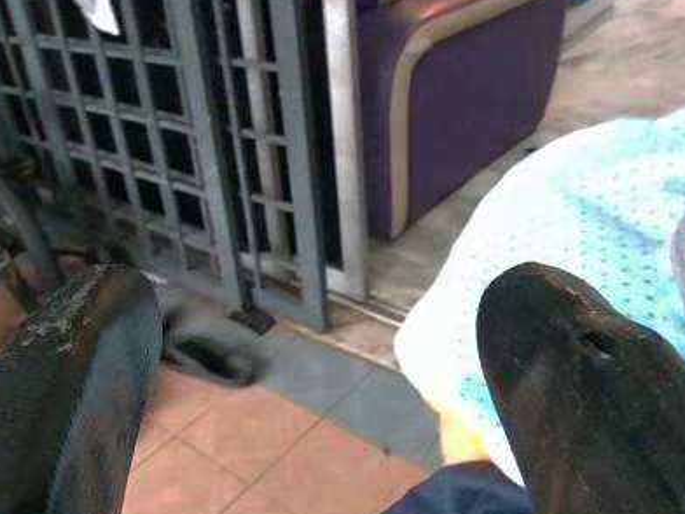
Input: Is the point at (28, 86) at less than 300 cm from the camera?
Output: yep
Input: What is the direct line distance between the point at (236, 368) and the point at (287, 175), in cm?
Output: 35.6 cm
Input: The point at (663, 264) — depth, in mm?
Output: 302 mm
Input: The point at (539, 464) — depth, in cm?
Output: 9.1 cm
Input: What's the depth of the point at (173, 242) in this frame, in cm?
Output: 143.7 cm
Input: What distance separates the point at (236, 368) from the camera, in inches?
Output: 49.7 in
